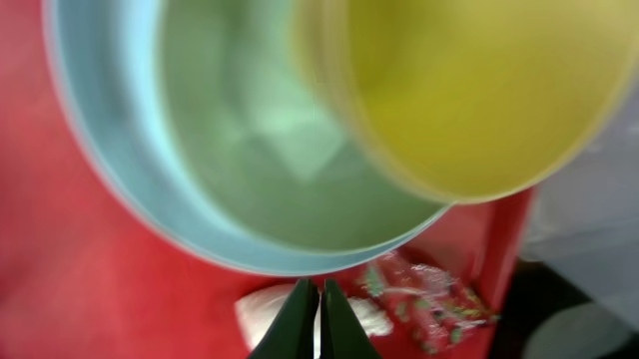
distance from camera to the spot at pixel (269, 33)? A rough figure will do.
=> 13 cm.
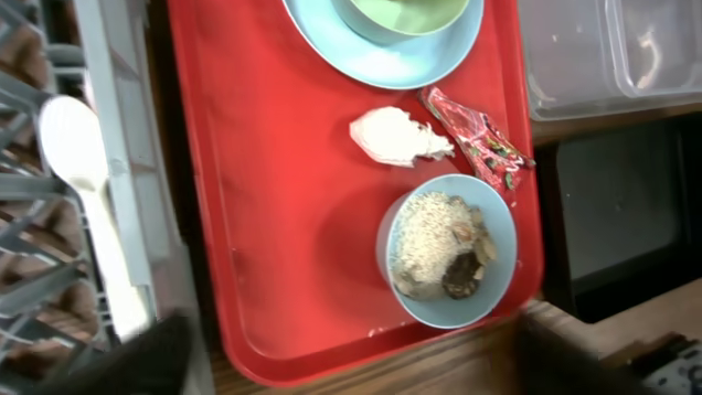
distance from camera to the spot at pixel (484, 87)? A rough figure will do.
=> 34 cm.
